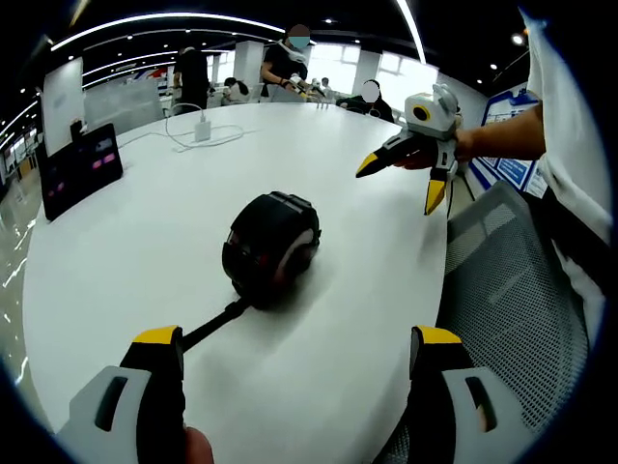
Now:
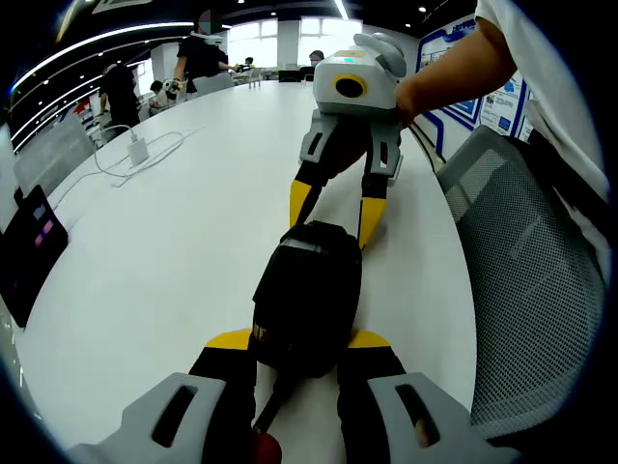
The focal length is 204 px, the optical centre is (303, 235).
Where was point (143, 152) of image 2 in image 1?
[206, 133]
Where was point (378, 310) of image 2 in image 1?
[334, 291]
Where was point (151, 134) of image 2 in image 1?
[217, 121]
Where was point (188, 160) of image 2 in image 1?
[242, 151]
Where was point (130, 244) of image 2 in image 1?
[176, 191]
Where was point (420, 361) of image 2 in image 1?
[354, 347]
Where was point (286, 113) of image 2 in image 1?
[337, 138]
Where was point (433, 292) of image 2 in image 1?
[392, 300]
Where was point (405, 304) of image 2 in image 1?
[360, 297]
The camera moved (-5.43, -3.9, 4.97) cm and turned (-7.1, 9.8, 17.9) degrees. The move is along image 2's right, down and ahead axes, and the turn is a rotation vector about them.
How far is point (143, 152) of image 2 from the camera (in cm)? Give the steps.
Same point in image 1: (206, 133)
Lens distortion: too large to triangulate
Depth ≈ 31.7 cm
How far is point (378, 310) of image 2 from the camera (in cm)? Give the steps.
Same point in image 1: (334, 291)
Lens distortion: too large to triangulate
Depth ≈ 15.6 cm
